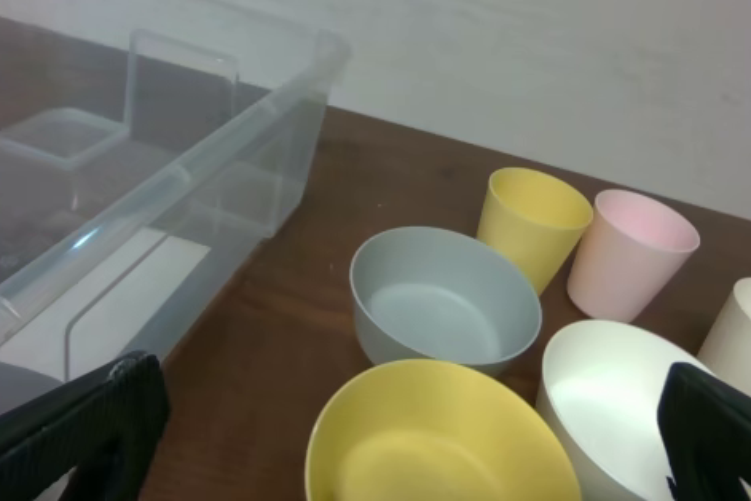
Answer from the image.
Suppose the pink cup seen at [638, 244] gets flicked horizontally so it leaves the picture as soon as possible. Does it go right or left?
Right
To move the pink cup seen at [638, 244] toward the middle of the image, do I slide it left or right?
Left
Which vertical line of a 3x3 composition grid lies closer to the yellow cup seen at [528, 190]: left or right?
Right
